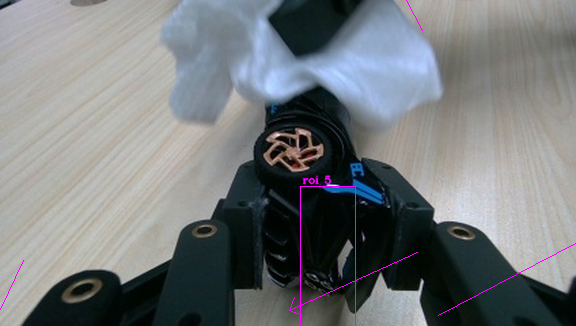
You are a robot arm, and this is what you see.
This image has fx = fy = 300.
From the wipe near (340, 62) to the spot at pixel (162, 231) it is 0.11 metres.
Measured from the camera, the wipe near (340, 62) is 0.10 metres away.
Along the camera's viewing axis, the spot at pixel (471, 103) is 0.19 metres out.
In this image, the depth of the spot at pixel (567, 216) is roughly 0.13 metres.
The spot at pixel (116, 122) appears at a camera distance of 0.20 metres.
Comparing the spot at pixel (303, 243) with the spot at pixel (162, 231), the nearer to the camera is the spot at pixel (303, 243).
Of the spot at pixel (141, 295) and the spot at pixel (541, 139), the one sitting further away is the spot at pixel (541, 139).
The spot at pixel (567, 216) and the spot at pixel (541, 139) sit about 0.05 metres from each other.
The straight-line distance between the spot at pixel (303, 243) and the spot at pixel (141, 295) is 0.04 metres.
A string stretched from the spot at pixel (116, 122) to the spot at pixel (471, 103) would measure 0.23 metres.
